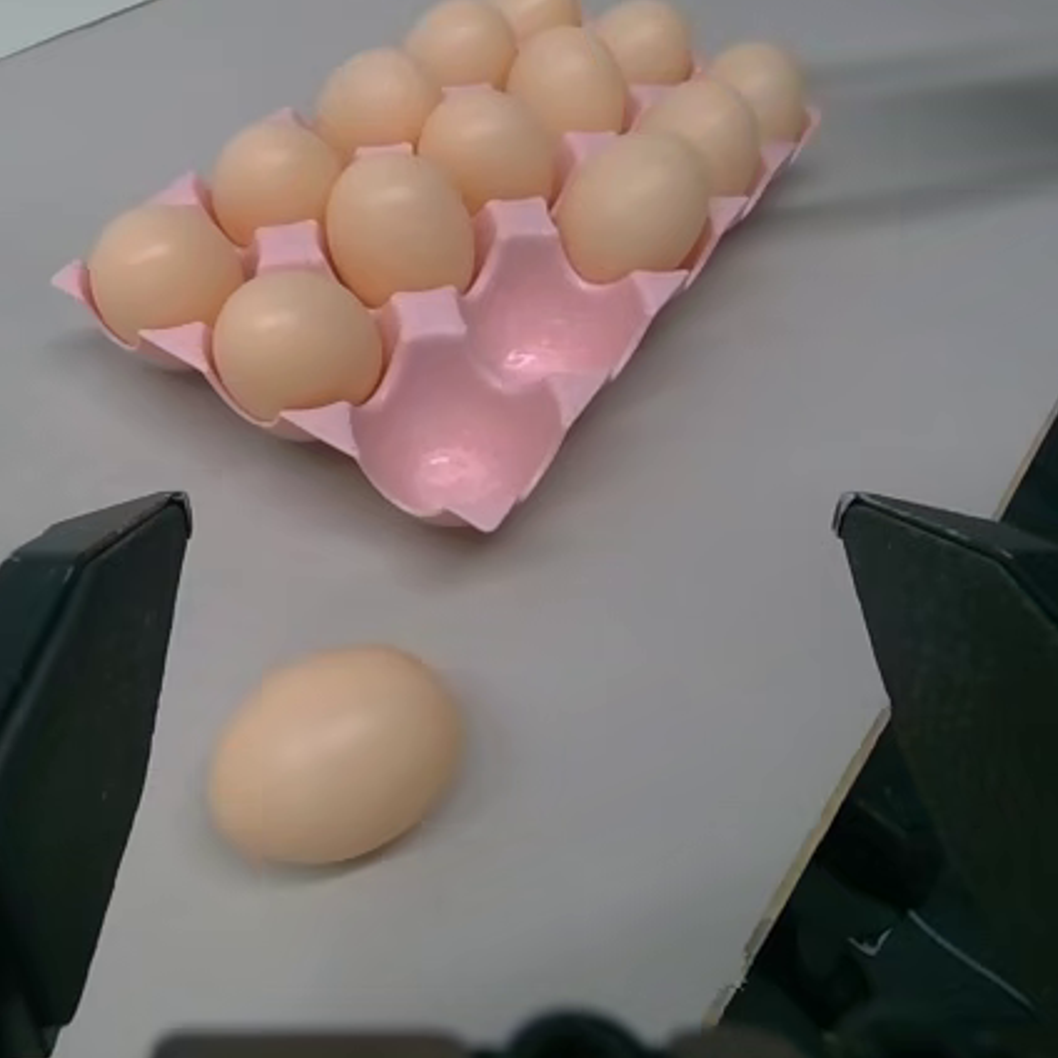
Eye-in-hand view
the egg at (x=340, y=754) grasp width = 4.8cm
depth to the egg at (x=340, y=754) = 17.2cm
